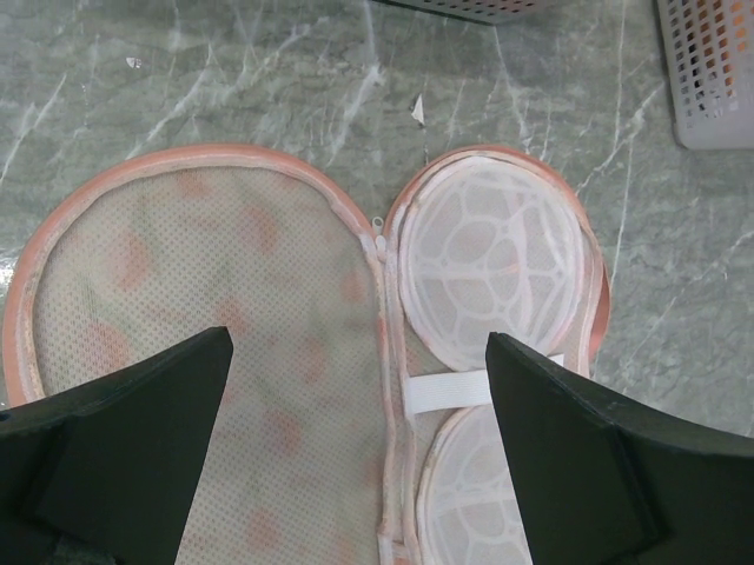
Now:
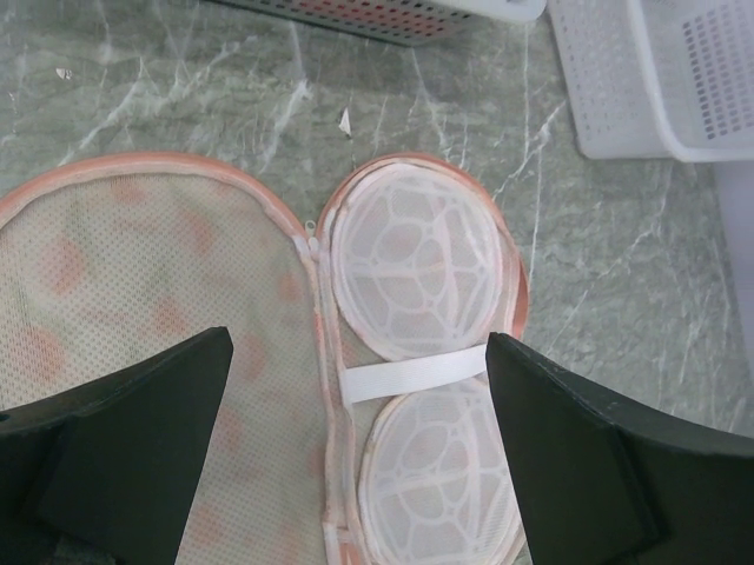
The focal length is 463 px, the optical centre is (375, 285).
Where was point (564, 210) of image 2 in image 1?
[655, 207]
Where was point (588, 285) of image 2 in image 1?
[677, 291]
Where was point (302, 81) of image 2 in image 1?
[374, 66]
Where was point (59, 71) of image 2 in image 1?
[129, 60]
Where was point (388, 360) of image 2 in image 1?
[454, 370]
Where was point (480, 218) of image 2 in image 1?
[561, 217]
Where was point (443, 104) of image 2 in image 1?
[526, 88]
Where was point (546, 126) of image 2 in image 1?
[640, 112]
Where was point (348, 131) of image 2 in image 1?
[421, 119]
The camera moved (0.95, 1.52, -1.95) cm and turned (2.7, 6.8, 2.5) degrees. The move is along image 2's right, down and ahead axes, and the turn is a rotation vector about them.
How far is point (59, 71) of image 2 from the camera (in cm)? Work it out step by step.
Match in image 1: (129, 60)
Lens distortion: small
Without the rotation = (129, 60) rotated by (-2.7, -6.8, -2.5) degrees = (50, 83)
Shift in y = 83 - 71 = 12 px
Pixels from centre = 83 - 285 = -202 px
Depth = (focal length × move down - pixels from centre × move ahead) / shift = (463 × 1.52 - (-202) × (-1.95)) / 12 = (703.76 - 393.9) / 12 = 309.86 / 12 = 25.8 cm
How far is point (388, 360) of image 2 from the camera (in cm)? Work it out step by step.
Match in image 1: (454, 370)
Lens distortion: small
Without the rotation = (454, 370) rotated by (-2.7, -6.8, -2.5) degrees = (403, 389)
Shift in y = 389 - 360 = 29 px
Pixels from centre = 389 - 285 = 104 px
Depth = (focal length × move down - pixels from centre × move ahead) / shift = (463 × 1.52 - 104 × (-1.95)) / 29 = (703.76 - (-202.8)) / 29 = 906.56 / 29 = 31.3 cm
